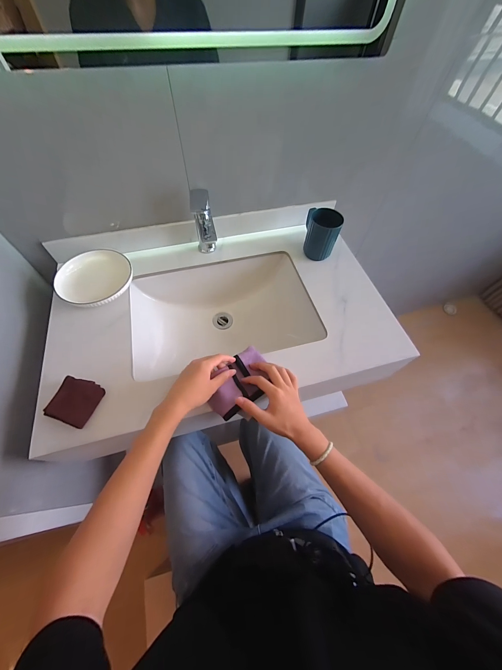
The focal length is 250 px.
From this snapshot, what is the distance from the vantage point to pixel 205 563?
1.751 feet

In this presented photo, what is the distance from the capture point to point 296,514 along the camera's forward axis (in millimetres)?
565

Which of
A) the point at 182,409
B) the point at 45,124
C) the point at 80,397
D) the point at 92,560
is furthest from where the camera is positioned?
the point at 45,124

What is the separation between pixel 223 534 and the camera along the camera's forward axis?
0.572 metres

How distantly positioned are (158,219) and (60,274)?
0.946ft

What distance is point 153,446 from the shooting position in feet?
1.262

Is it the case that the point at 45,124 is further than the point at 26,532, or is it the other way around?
the point at 45,124

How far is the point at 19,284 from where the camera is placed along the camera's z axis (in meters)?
0.581

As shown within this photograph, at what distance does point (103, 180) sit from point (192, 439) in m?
0.766

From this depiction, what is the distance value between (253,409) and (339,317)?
0.316 meters

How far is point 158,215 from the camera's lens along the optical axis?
2.293ft

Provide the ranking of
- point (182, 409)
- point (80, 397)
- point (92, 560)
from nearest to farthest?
point (92, 560), point (182, 409), point (80, 397)

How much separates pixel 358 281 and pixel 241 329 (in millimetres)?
349

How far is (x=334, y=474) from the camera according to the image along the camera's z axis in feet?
1.315

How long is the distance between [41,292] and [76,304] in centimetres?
13.8

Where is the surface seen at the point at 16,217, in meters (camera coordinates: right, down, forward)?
(-0.551, -0.277, 0.586)

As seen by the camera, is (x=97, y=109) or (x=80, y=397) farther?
(x=97, y=109)

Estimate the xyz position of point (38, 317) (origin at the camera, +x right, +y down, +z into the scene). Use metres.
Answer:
(-0.525, -0.044, 0.615)

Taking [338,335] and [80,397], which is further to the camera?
[338,335]

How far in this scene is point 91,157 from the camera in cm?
64.0

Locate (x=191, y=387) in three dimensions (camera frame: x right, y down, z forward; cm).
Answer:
(-10.4, 9.3, 43.6)

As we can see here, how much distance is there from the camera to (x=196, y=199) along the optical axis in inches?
23.15

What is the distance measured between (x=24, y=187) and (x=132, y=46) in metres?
0.394
